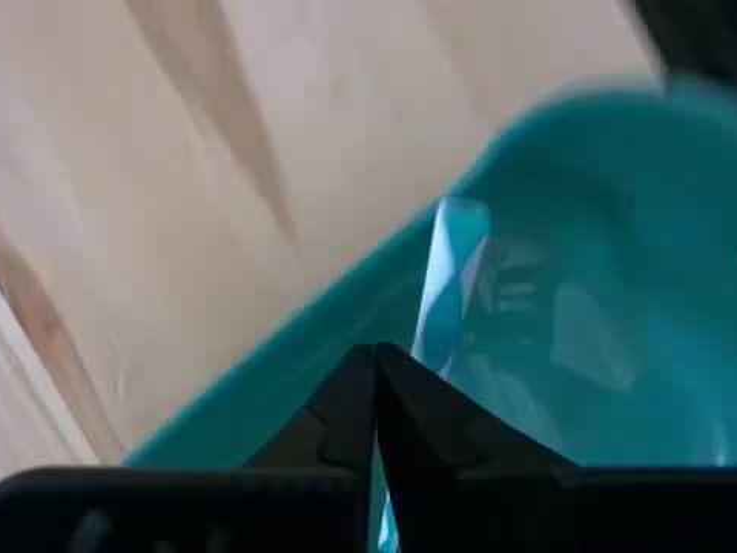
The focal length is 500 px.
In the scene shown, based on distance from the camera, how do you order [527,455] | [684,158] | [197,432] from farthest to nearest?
[197,432] → [684,158] → [527,455]

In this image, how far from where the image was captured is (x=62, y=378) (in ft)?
0.551

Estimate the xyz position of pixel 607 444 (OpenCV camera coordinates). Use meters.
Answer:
(0.071, 0.050, 0.153)

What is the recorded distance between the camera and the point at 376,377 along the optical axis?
88 millimetres

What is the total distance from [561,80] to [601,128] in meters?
0.018

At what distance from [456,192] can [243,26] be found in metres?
0.084

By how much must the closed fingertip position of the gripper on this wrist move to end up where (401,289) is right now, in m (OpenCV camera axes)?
(0.008, -0.016, 0.047)

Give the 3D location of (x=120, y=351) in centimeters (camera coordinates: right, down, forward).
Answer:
(-8.6, 2.6, 16.5)

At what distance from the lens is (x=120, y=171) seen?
0.521 ft

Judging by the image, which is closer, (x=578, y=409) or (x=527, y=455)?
(x=527, y=455)

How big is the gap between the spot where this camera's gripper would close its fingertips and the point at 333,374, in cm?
2.5

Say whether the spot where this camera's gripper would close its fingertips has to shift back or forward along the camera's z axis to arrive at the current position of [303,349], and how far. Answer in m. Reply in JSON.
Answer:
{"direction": "forward", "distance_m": 0.050}

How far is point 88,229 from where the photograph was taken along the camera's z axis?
0.162 metres

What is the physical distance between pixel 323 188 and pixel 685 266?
107 mm

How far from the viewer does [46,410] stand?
0.556 ft

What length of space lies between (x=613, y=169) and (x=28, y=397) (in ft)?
0.679

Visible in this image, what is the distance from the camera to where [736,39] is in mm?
145

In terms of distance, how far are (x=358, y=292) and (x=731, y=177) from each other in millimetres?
107

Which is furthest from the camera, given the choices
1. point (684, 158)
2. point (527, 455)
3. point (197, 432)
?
point (197, 432)

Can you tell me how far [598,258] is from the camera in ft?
0.491

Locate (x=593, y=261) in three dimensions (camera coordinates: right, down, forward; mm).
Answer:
(65, -4, 150)

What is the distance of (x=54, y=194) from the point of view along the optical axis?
16.1 cm

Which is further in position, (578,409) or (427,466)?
(578,409)

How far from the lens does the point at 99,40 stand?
15.5cm

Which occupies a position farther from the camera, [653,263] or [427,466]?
[653,263]

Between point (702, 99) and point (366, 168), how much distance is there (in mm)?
96

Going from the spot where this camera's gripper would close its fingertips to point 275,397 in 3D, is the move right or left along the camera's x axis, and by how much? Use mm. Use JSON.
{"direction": "left", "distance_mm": 33}
